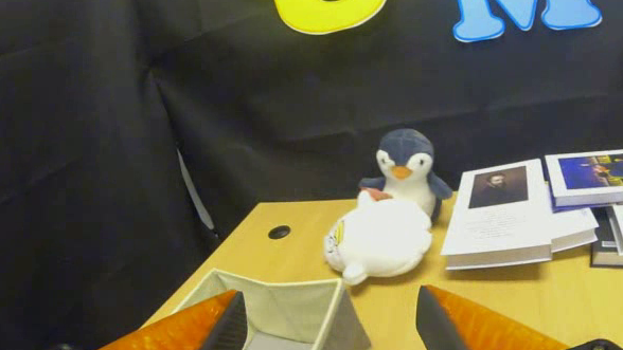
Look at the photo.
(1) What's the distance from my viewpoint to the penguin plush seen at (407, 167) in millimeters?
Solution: 579
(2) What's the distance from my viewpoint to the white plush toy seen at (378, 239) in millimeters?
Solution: 523
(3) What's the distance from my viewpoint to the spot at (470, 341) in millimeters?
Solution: 95
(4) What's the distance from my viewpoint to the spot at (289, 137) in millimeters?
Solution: 924
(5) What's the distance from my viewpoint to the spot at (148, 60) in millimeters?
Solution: 952
